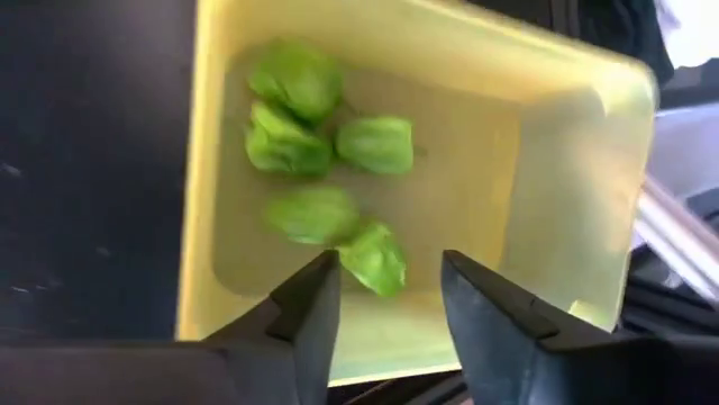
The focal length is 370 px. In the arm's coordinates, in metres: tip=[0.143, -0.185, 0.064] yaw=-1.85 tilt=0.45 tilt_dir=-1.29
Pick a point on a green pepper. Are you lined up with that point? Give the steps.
Green pepper: at (371, 254)
Spot straight below the gripper: (346, 240)
Error right in the picture ≈ 0.008 m
Error up in the picture ≈ -0.005 m
Picture right, in the arm's axes = (cos(yaw), sin(yaw)) = (cos(-1.85), sin(-1.85)) = (-0.276, -0.961)
Picture up, in the arm's axes = (-sin(yaw), cos(yaw)) = (0.961, -0.276)
Move = error right × picture right + error up × picture up = 0.008 × (-0.276, -0.961) + (-0.005) × (0.961, -0.276) = (-0.007, -0.006) m
Target = tip + move = (0.143, -0.185) + (-0.007, -0.006) = (0.136, -0.191) m
Distance to move = √((-0.007)² + (-0.006)²) = 0.009 m
Lined up (within 0.02 m)? 0.009 < 0.02, so yes
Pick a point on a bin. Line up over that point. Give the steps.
Bin: at (528, 105)
Spot straight below the gripper: (346, 240)
Error right in the picture ≈ 0.110 m
Error up in the picture ≈ 0.063 m
Picture right, in the arm's axes = (cos(yaw), sin(yaw)) = (cos(-1.85), sin(-1.85)) = (-0.276, -0.961)
Picture up, in the arm's axes = (-sin(yaw), cos(yaw)) = (0.961, -0.276)
Move = error right × picture right + error up × picture up = 0.110 × (-0.276, -0.961) + 0.063 × (0.961, -0.276) = (0.030, -0.123) m
Target = tip + move = (0.143, -0.185) + (0.030, -0.123) = (0.173, -0.308) m
Distance to move = √(0.030² + (-0.123)²) = 0.127 m
Already lined up (within 0.02 m)? 0.127 ≥ 0.02, so no
